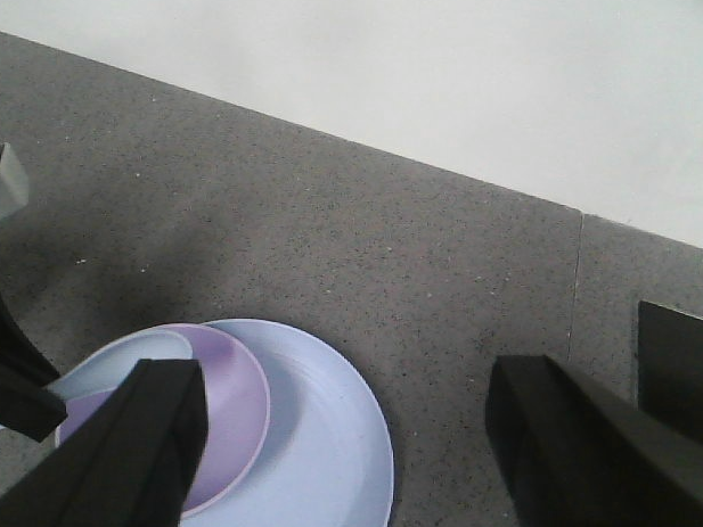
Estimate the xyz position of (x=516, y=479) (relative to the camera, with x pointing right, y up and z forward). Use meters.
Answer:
(0.029, -0.038, 0.101)

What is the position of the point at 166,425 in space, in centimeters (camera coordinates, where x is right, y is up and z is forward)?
(-2.9, -2.5, 8.9)

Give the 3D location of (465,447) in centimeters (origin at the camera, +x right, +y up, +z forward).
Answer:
(8.8, -14.2, 44.0)

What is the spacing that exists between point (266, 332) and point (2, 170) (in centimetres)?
23.9

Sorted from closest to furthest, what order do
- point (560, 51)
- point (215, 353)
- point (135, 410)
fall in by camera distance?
point (135, 410), point (215, 353), point (560, 51)

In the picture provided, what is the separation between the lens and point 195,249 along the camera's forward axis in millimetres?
532

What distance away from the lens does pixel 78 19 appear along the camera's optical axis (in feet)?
2.18

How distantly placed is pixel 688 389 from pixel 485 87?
329mm

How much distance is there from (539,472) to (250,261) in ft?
1.51

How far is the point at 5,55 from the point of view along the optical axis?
69.2 centimetres

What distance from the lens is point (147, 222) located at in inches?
21.55

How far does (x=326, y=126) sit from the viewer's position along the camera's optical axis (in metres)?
0.66

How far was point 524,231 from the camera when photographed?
23.46 inches

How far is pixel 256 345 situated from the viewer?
1.481 feet

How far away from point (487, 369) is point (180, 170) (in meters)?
0.37

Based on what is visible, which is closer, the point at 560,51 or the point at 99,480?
the point at 99,480

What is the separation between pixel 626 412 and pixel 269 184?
536 mm

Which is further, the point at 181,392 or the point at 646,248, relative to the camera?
the point at 646,248

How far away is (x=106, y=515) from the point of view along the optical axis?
0.07 m

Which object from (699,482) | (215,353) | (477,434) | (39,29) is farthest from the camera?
(39,29)

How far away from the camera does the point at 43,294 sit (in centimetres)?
48.6

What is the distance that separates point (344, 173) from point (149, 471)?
55.7cm

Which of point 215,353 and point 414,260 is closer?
point 215,353
